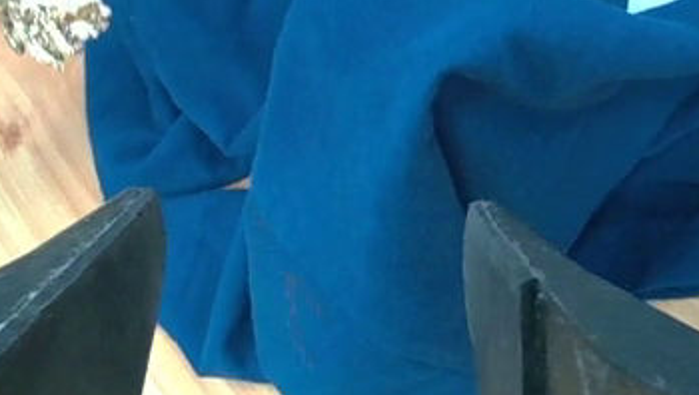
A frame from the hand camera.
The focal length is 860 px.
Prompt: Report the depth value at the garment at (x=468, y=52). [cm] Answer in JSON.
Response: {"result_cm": 17.6}

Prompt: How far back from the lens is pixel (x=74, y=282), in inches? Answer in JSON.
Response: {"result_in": 4.1}

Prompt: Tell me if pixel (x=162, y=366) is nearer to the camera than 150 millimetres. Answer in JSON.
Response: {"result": false}

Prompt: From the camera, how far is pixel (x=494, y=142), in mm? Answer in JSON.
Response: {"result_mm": 202}

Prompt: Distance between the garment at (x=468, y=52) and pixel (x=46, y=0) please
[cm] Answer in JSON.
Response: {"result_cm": 8.5}

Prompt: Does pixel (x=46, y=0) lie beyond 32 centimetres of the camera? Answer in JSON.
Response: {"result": false}

